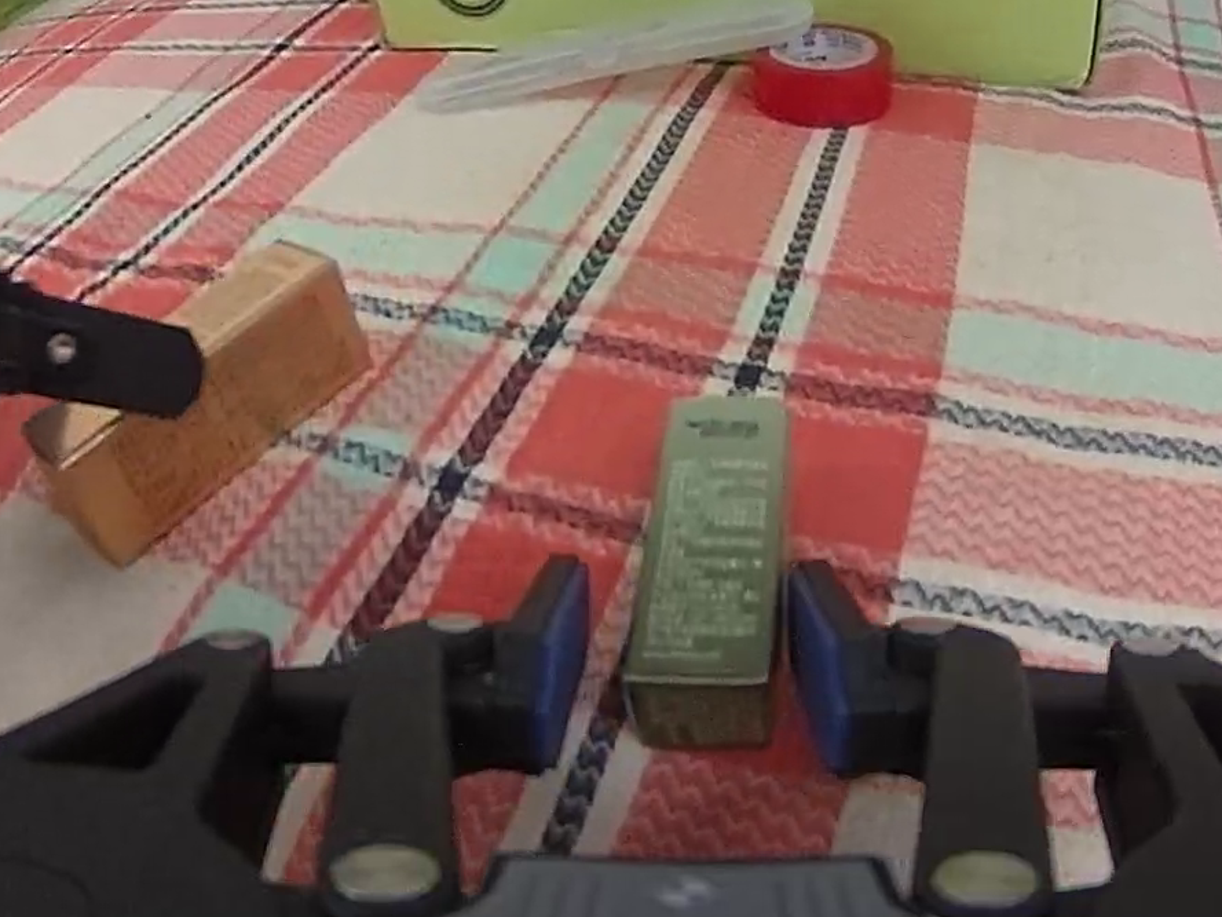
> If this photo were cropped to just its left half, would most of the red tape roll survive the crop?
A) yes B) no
B
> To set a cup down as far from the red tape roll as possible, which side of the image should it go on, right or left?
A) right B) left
B
